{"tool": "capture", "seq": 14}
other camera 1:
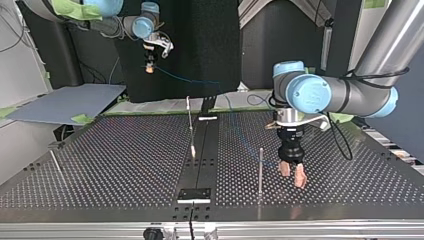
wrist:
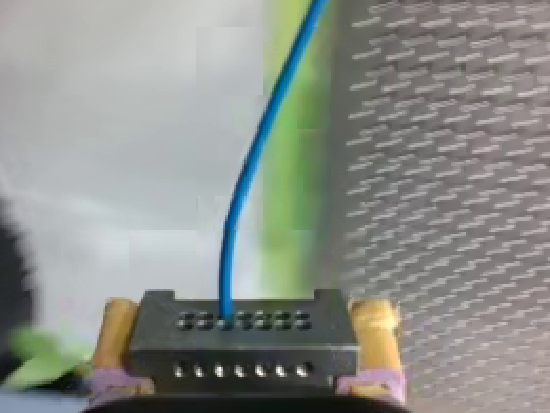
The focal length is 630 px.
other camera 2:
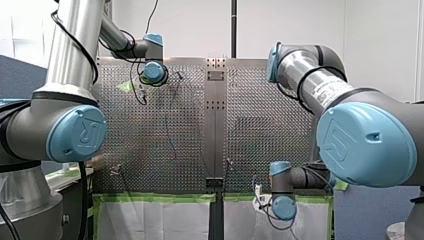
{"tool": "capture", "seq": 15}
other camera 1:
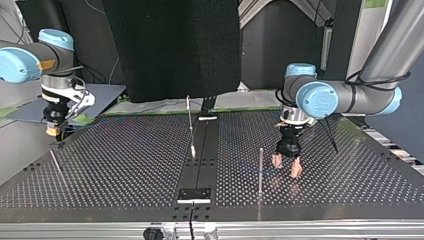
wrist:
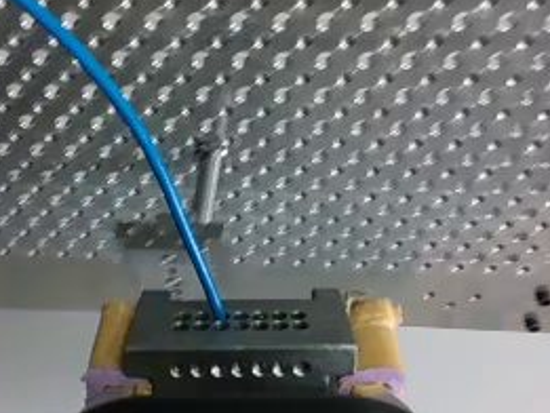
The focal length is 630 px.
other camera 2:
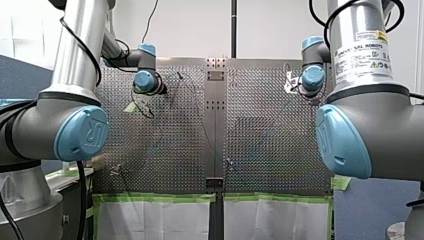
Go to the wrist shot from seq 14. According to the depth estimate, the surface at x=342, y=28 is 39.9cm from the camera.
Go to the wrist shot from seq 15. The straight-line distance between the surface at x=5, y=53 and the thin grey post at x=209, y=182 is 12.2cm.
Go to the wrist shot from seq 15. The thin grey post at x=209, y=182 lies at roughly 34.6cm from the camera.
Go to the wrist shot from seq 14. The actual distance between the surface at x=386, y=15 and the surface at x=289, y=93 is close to 8.2cm.
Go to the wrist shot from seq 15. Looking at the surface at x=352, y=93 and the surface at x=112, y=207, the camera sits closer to the surface at x=352, y=93.
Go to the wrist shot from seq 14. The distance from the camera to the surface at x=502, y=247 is 45.5cm.
